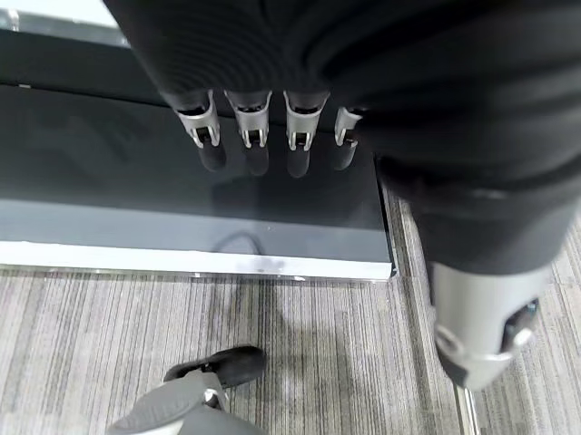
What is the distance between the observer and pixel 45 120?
0.493m

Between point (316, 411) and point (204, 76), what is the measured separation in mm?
637

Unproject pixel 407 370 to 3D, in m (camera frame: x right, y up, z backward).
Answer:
(0.252, -0.308, -0.641)

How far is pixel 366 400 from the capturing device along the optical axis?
59.9 centimetres

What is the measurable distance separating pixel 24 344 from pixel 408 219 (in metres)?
0.886

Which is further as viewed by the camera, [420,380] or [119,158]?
[420,380]

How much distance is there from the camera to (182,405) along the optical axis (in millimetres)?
269

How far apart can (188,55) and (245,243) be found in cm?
43.2

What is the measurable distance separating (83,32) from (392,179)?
0.694ft

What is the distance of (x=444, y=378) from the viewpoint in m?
0.654

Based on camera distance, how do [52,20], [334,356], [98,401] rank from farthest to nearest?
1. [334,356]
2. [98,401]
3. [52,20]

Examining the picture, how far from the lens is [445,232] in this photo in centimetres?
6.1

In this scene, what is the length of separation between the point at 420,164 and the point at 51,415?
68.3cm

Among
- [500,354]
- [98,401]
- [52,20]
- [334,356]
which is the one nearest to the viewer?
[500,354]

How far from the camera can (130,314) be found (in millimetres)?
555

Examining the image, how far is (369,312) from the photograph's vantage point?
2.205ft

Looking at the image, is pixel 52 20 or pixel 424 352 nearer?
pixel 52 20

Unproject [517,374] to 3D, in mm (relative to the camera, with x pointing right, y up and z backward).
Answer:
(546, -345, -691)

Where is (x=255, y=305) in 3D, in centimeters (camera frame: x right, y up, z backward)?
(-8.8, -15.7, -61.7)

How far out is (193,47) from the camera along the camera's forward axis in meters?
0.068

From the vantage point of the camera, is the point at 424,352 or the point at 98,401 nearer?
the point at 98,401

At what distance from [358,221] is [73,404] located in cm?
60.5

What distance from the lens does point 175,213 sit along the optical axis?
0.485 metres
